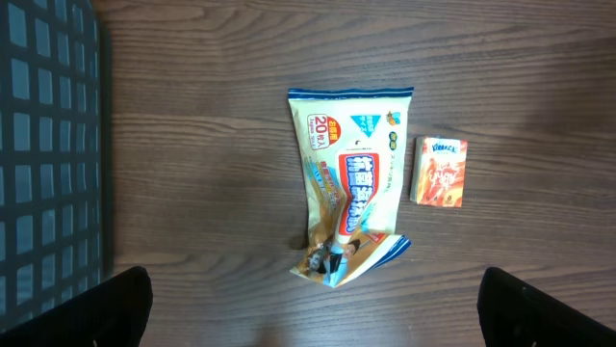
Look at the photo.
At a 10 centimeters opening, is the orange packet at (437, 188) too wide for the gripper fingers?
Answer: Nope
Considering only the image's vertical axis, to reach the snack pouch at (349, 120), which way does the orange packet at (437, 188) need to move?
Answer: up
